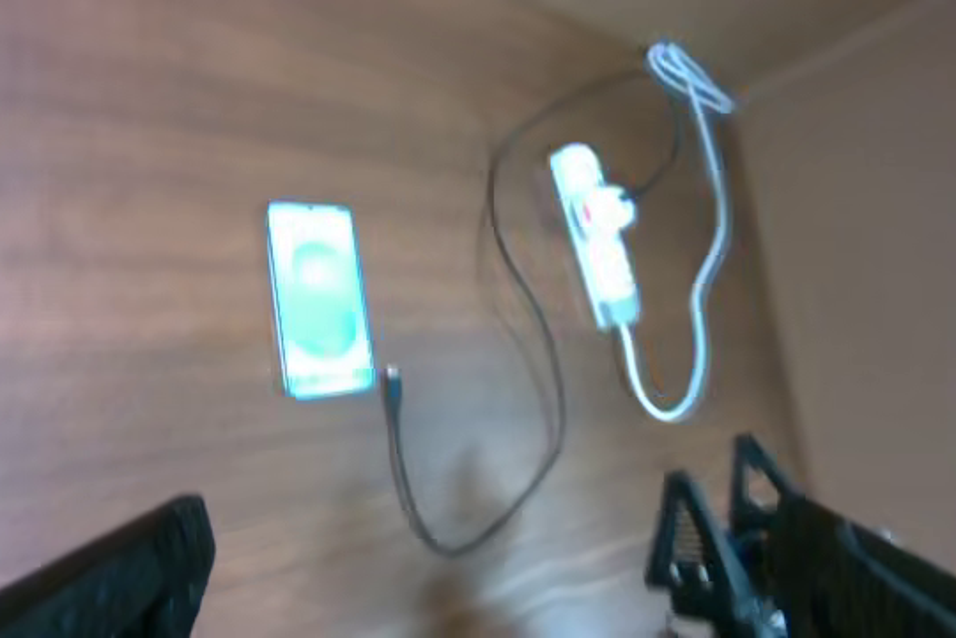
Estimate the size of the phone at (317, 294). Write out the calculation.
Real size ≈ 15.1 cm
Opposite edges: (306, 203), (330, 395)
Size in pixels = √((330 − 306)² + (395 − 203)²) = 193 px
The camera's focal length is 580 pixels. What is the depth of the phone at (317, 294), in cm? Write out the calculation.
Distance from the camera = focal length × real size ÷ size in pixels = 580 × 15.1 ÷ 193 = 45.4 cm
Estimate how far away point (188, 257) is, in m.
0.394
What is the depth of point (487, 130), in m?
0.601
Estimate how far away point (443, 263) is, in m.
0.529
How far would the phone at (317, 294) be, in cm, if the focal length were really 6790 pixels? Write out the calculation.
Distance from the camera = focal length × real size ÷ size in pixels = 6790 × 15.1 ÷ 193 = 531.2 cm
